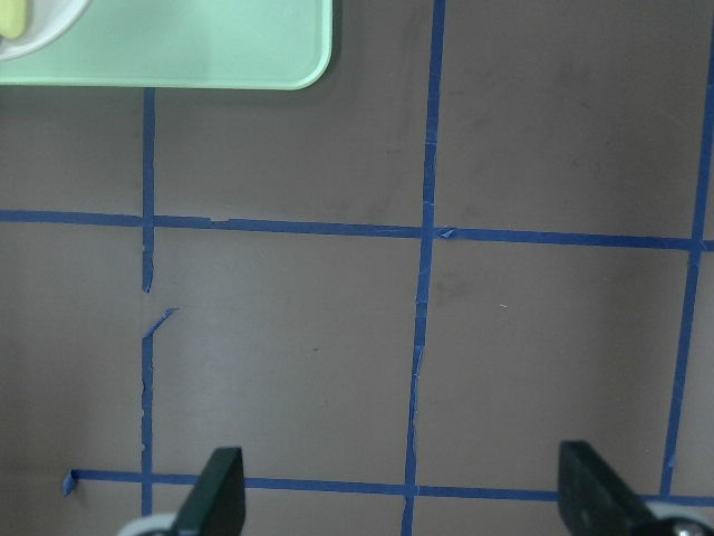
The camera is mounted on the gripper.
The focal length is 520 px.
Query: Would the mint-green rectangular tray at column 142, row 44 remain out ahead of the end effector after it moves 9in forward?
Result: yep
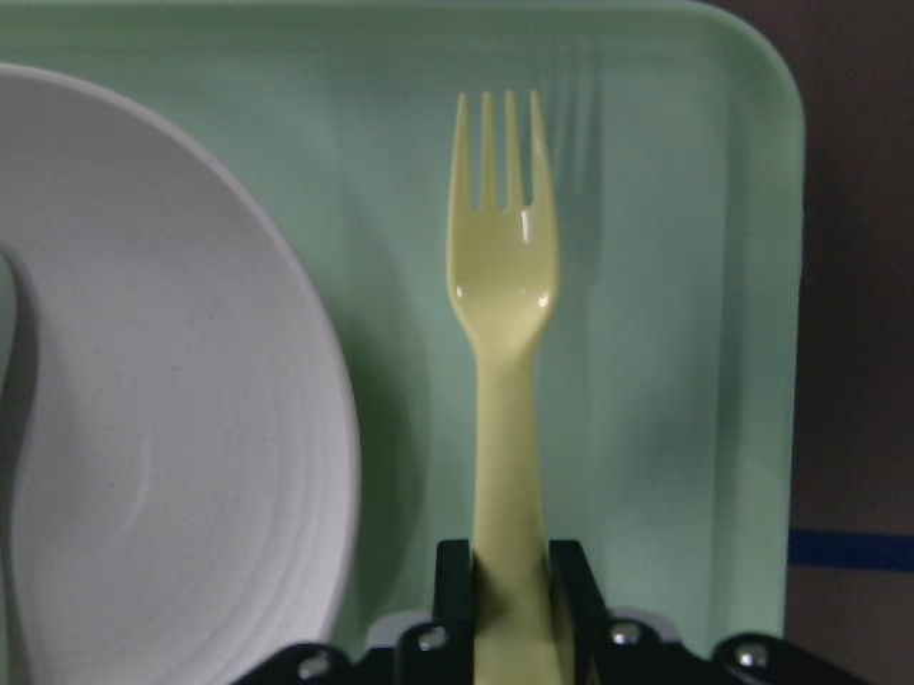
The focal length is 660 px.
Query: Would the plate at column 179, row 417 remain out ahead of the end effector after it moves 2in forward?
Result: nope
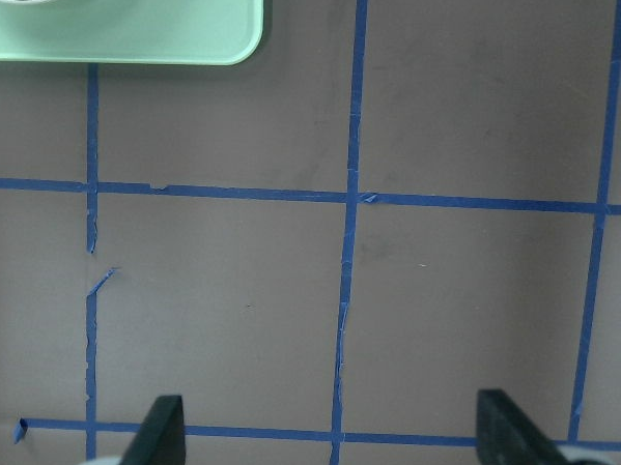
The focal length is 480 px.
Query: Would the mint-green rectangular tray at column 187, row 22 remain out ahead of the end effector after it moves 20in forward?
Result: nope
